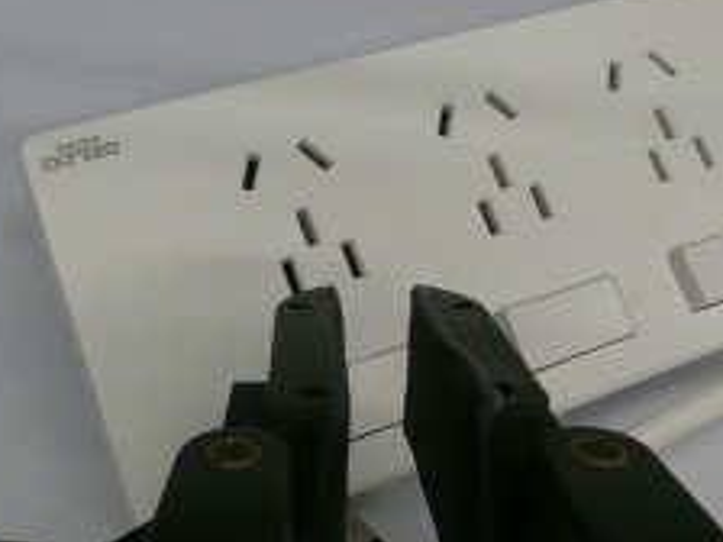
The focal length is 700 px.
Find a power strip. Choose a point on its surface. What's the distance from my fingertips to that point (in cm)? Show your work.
Where the fingertips would meet: pixel (385, 388), depth: about 11.4 cm
Power strip: pixel (660, 166), depth: about 15.4 cm
Forward = object depth - fingertip depth = 15.4 - 11.4 = 4.0 cm
Right of the fingertips: about 6.4 cm
Down from the fingertips: about -4.6 cm
Distance = sqrt(forward^2 + right^2 + down^2) = sqrt(4.0^2 + 6.4^2 + (-4.6)^2) = 8.8 cm
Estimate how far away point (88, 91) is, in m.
0.163
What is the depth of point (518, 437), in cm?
7.6
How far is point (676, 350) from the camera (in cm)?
14.6
